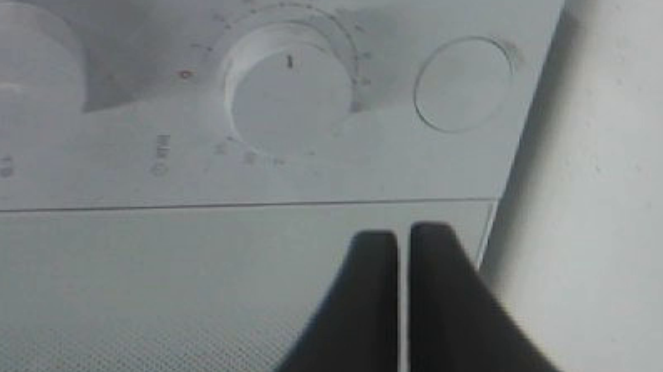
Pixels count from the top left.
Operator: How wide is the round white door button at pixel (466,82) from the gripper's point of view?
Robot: ~35 millimetres
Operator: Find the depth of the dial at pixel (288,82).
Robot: ~236 millimetres
